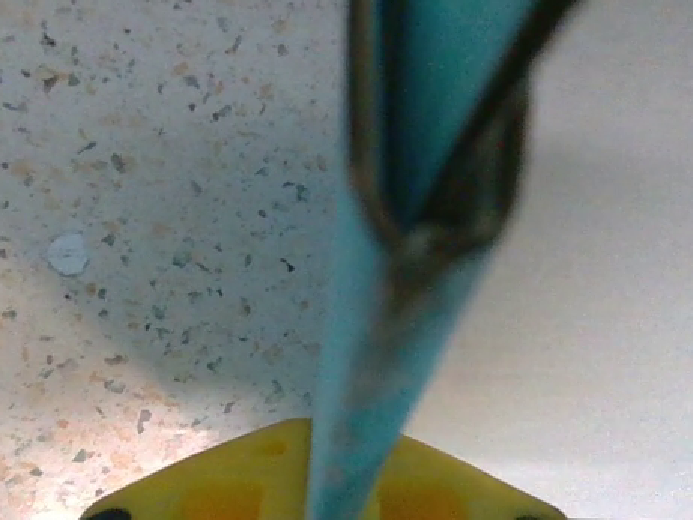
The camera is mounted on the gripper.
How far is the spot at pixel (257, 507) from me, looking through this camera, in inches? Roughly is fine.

Around 3 inches.

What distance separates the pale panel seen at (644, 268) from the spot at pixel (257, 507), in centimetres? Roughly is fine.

Around 10 centimetres.

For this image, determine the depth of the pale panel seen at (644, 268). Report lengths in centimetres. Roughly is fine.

Around 13 centimetres.

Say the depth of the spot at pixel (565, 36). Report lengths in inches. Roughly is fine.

Around 5 inches.

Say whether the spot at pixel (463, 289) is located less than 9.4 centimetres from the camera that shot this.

No.

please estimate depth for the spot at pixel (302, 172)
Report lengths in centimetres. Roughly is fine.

Around 12 centimetres.

